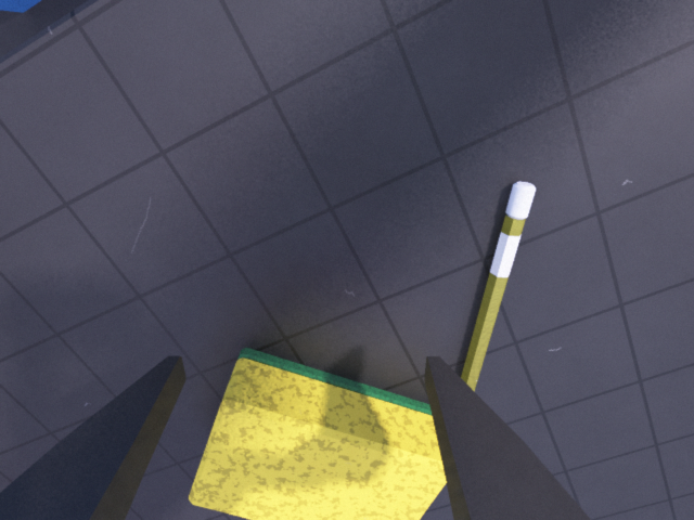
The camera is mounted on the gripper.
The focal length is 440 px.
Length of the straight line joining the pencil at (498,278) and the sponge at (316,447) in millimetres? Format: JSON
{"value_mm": 96}
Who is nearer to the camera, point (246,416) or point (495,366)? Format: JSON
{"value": "point (246,416)"}
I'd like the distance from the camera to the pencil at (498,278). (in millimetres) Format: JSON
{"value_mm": 166}
